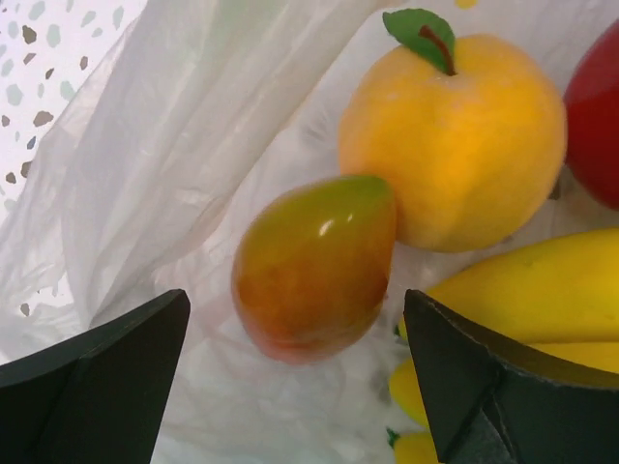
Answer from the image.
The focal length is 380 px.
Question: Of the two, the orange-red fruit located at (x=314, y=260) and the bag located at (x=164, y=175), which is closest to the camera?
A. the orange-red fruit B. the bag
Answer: A

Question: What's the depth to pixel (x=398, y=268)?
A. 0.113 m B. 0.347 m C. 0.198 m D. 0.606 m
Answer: C

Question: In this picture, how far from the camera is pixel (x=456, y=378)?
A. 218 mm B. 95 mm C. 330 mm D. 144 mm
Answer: B

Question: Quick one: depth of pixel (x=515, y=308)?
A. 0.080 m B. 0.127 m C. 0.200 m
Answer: B

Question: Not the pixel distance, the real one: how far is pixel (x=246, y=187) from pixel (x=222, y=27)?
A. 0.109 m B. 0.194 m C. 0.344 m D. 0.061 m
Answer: A

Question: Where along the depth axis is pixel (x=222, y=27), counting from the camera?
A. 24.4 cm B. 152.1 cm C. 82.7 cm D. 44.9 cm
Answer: A

